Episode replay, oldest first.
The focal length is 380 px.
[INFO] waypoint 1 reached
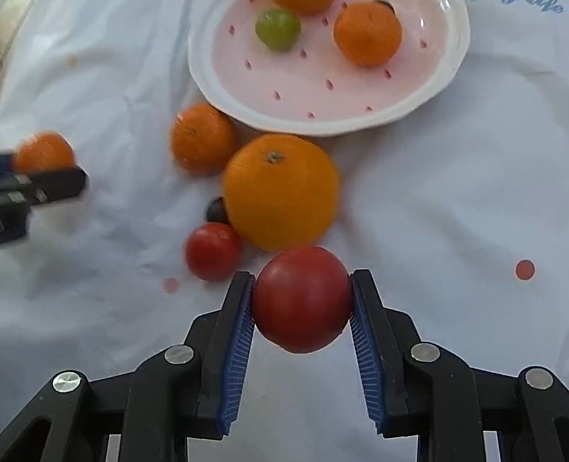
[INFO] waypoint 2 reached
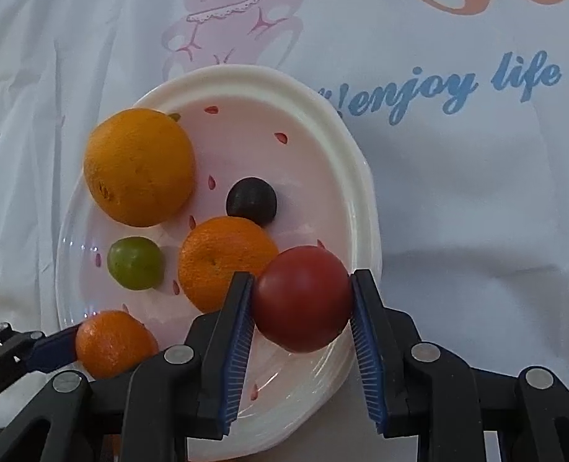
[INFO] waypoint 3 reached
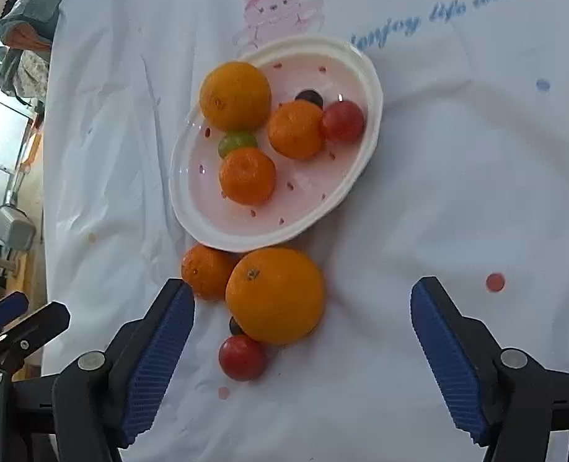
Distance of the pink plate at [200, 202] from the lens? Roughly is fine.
about 0.32m

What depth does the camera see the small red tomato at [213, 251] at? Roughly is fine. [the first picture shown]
about 0.20m

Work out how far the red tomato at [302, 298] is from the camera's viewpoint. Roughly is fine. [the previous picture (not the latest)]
about 0.10m

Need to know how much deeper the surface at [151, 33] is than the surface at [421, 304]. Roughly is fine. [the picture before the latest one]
about 0.11m

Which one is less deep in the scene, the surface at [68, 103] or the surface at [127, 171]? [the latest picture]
the surface at [127, 171]

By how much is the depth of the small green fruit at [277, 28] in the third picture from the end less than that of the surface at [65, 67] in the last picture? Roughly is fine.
0.23m

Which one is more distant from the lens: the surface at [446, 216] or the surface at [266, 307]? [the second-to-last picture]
the surface at [446, 216]

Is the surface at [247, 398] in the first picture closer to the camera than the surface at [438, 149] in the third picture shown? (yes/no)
yes

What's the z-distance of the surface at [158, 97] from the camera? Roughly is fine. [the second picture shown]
about 0.20m

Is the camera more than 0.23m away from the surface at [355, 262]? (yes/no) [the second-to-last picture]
no

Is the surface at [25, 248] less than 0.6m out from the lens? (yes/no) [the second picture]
yes

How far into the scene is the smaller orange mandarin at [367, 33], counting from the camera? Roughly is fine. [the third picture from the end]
about 0.21m

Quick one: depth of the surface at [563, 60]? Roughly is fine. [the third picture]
about 0.18m

